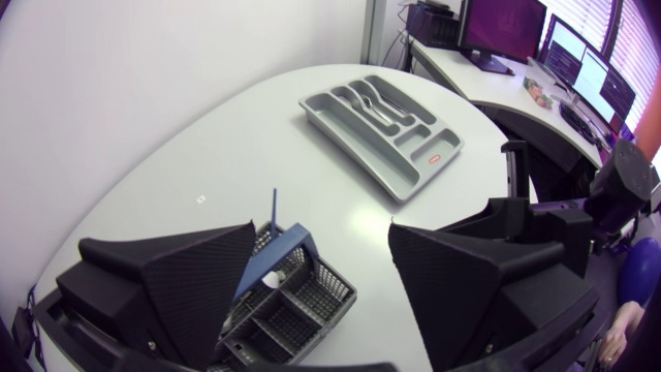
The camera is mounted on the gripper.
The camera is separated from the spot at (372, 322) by 0.310 metres.
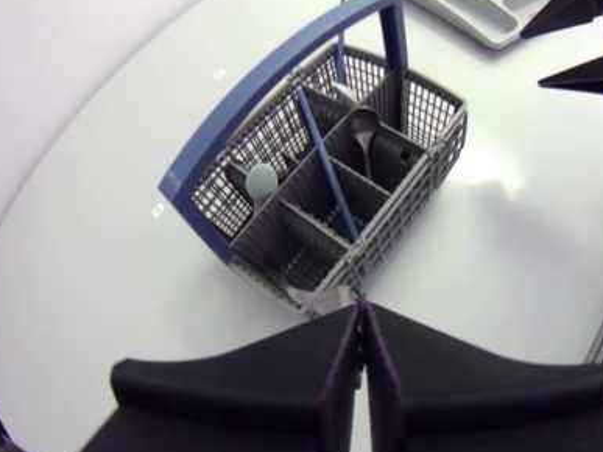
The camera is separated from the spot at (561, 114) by 0.354 metres.
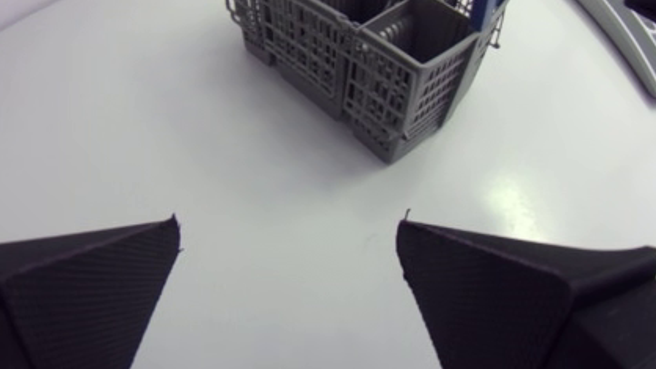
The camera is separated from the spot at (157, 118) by 0.319 metres.
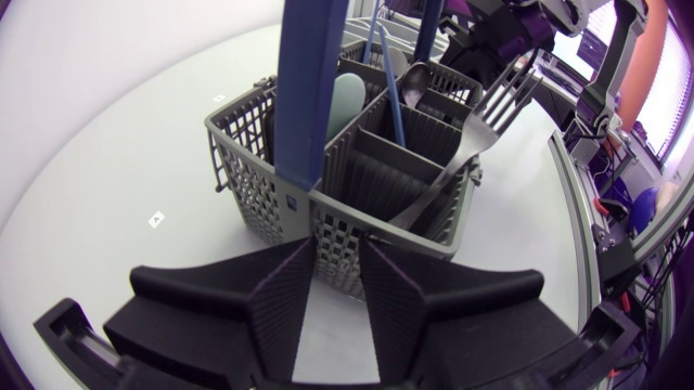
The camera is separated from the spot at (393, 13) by 1.161 metres.
